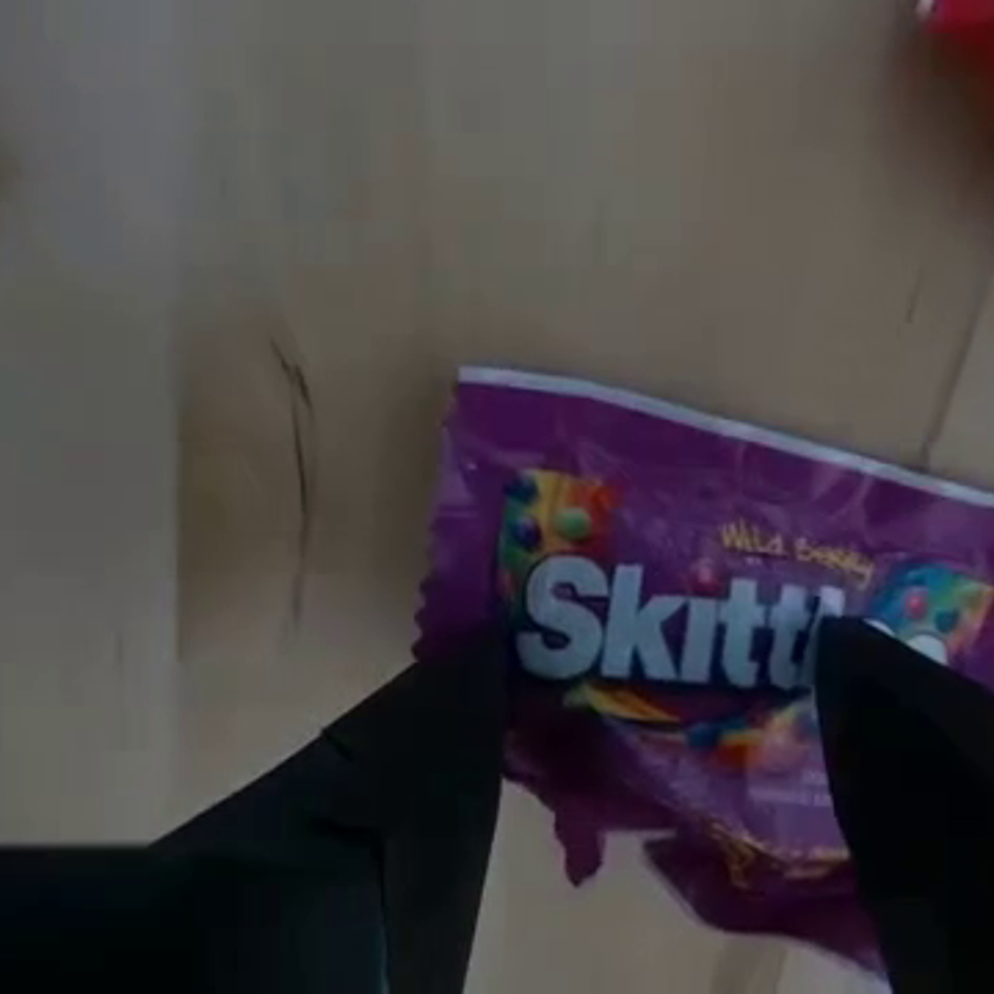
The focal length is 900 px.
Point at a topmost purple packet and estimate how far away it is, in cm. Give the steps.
Pixel: (653, 528)
Edges: (660, 872), (786, 437)
Size in pixels = √((786 − 660)² + (872 − 437)²) = 453 px
True size ≈ 5.7 cm
Distance from the camera = focal length × true size ÷ size in pixels = 900 × 5.7 ÷ 453 = 11.3 cm
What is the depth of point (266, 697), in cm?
11.5
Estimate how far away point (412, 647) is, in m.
0.107
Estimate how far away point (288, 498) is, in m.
0.105
